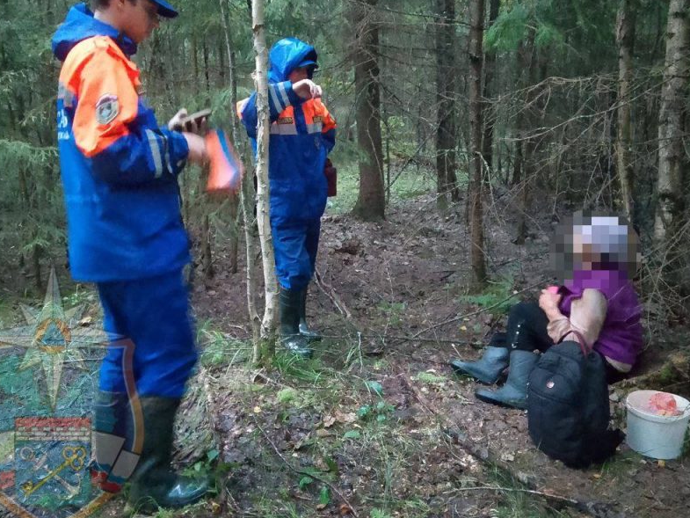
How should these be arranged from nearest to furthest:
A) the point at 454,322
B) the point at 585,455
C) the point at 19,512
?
the point at 19,512 → the point at 585,455 → the point at 454,322

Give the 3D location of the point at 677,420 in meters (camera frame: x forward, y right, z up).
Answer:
(3.33, 1.84, -0.89)

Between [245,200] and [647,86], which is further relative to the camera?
[647,86]

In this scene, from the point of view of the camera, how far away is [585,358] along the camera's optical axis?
3.44 meters

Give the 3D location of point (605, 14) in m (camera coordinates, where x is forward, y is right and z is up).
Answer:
(6.89, 3.07, 2.89)

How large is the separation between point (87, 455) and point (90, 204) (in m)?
1.51

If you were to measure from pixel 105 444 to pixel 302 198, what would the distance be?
2.30 metres

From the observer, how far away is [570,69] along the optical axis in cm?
799

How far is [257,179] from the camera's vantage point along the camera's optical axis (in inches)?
150

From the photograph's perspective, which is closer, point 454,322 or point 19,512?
point 19,512

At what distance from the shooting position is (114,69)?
7.79ft

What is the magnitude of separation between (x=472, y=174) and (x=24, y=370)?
4126 millimetres

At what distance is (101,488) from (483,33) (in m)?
4.92

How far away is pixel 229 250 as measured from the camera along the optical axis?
7767 millimetres

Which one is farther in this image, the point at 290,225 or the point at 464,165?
the point at 464,165

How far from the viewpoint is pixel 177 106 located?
20.4 ft

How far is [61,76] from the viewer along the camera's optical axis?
97.8 inches

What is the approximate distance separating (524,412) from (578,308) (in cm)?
80

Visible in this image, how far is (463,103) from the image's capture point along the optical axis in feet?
23.3

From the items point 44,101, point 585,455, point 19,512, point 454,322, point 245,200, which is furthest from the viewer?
point 44,101

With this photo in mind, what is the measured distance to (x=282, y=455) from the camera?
3355 millimetres

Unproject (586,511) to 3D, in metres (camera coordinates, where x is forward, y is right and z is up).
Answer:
(3.02, 1.21, -1.26)

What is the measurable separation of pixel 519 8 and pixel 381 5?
3981 mm
